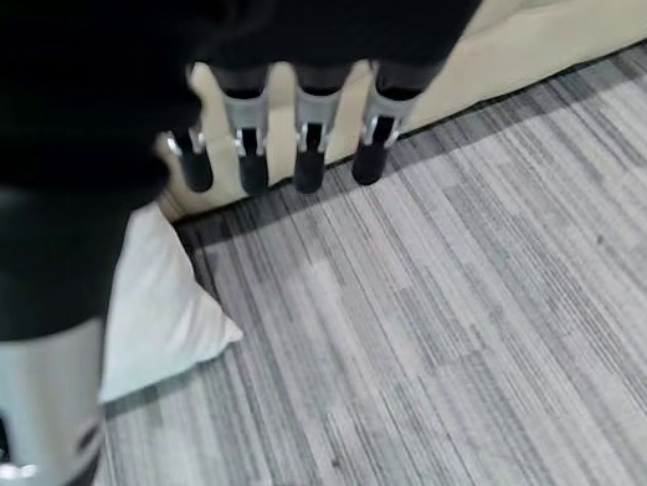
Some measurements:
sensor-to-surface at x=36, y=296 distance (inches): 2
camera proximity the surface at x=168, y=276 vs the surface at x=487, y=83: surface at x=168, y=276
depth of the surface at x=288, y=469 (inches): 22
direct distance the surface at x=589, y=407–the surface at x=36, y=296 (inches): 28
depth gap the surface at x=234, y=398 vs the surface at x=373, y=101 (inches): 19
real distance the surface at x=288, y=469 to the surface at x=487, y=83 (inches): 28
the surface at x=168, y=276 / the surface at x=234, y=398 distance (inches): 9
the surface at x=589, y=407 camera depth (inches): 23
